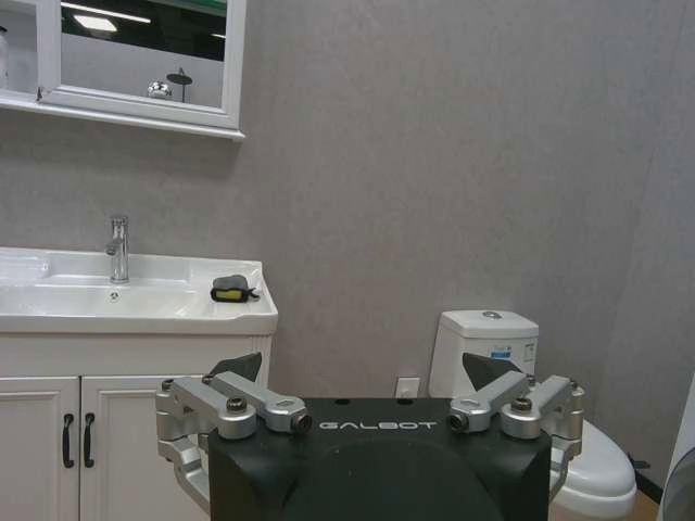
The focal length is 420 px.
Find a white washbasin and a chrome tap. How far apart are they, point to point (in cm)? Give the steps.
White washbasin: at (54, 292), depth ≈ 111.1 cm
Chrome tap: at (116, 249), depth ≈ 110.1 cm
Difference in the image plane ≈ 20.7 cm
Depth difference = 111.1 − 110.1 = 1.0 cm
Straight-line distance = √(difference in the image plane² + depth difference²) = √(20.7² + 1.0²) = 20.7 cm
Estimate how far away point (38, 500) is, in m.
0.882
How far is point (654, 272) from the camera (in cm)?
170.3
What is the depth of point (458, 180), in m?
1.516
